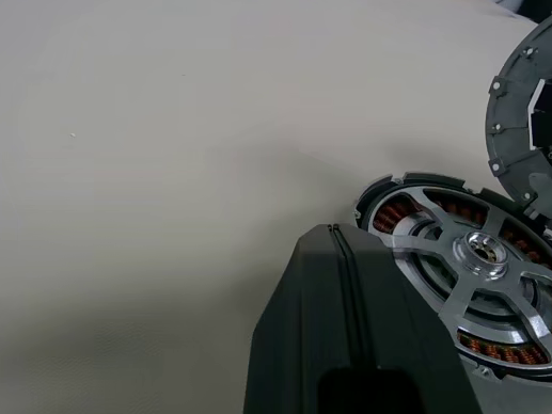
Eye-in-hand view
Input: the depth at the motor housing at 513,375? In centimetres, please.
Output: Around 10.7 centimetres.
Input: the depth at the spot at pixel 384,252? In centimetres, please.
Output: Around 7.6 centimetres.
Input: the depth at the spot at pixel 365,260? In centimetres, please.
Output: Around 7.4 centimetres.
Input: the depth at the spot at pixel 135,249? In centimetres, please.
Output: Around 14.6 centimetres.
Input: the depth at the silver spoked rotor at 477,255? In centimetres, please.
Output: Around 13.0 centimetres.
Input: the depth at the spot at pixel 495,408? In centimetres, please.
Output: Around 11.2 centimetres.
